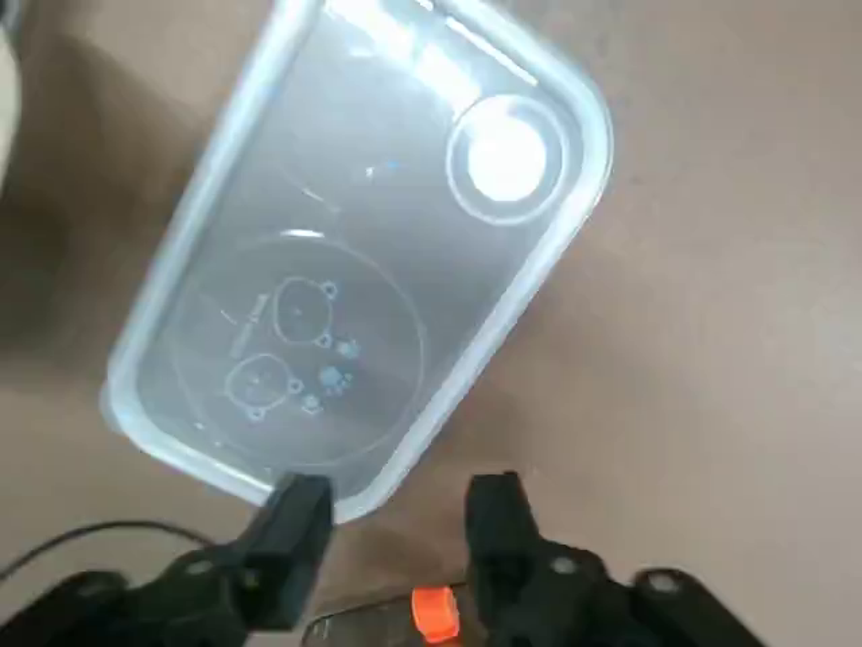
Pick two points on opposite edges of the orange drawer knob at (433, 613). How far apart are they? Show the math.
True span ≈ 1.7 cm
Opposite edges: (414, 618), (457, 609)
Span in the image = √((457 − 414)² + (618 − 609)²) = 44 px
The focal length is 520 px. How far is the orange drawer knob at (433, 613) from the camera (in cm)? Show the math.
Depth = focal length × true span / span in the image = 520 × 1.7 / 44 = 20.1 cm
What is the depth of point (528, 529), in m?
0.11
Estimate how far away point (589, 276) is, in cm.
18.4
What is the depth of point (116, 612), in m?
0.09
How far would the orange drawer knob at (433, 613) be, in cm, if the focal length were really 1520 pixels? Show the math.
Depth = focal length × true span / span in the image = 1520 × 1.7 / 44 = 58.7 cm
